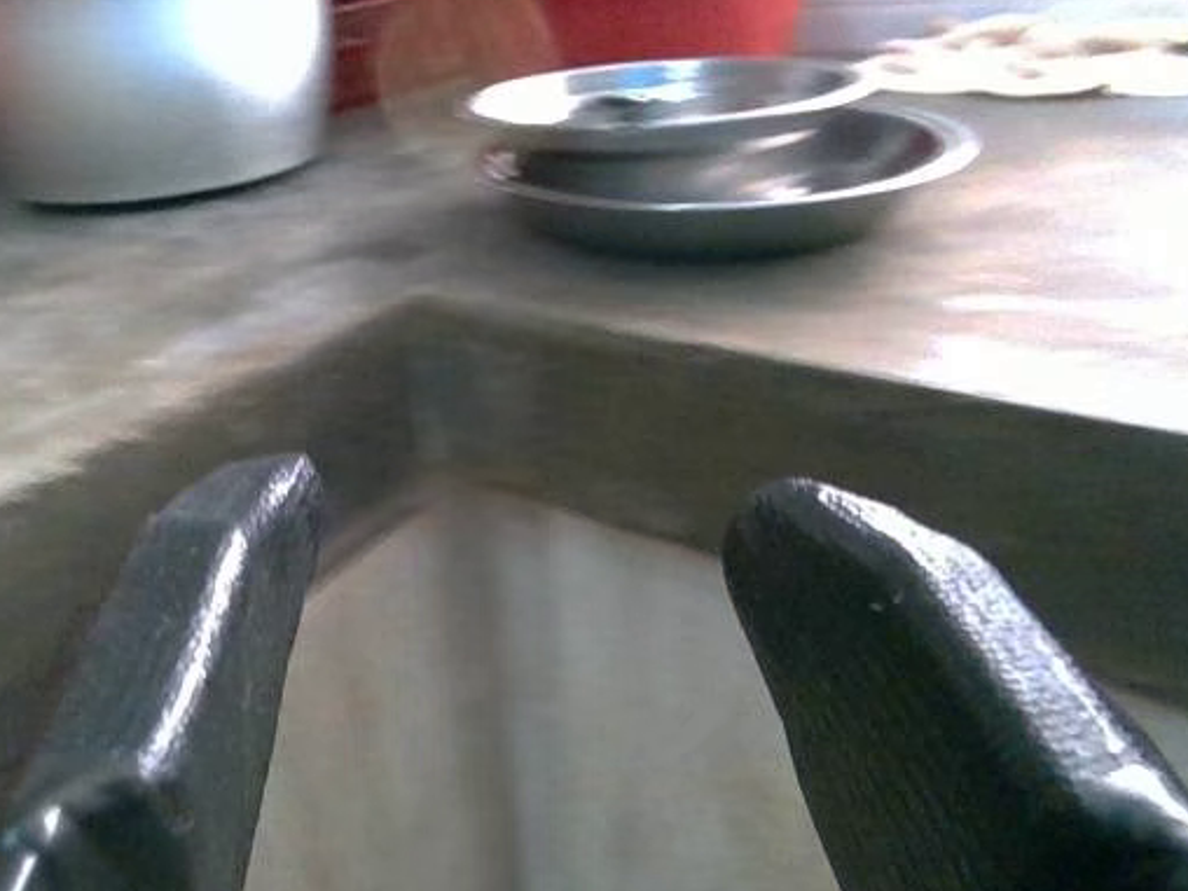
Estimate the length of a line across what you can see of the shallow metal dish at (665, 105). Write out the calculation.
Real size ~ 14.5 cm
Endpoints: (466, 116), (866, 94)
Apparent size = sqrt((866 - 466)**2 + (116 - 94)**2) = 401 px
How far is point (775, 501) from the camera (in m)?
0.10
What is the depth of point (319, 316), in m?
0.34
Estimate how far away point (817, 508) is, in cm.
9.0
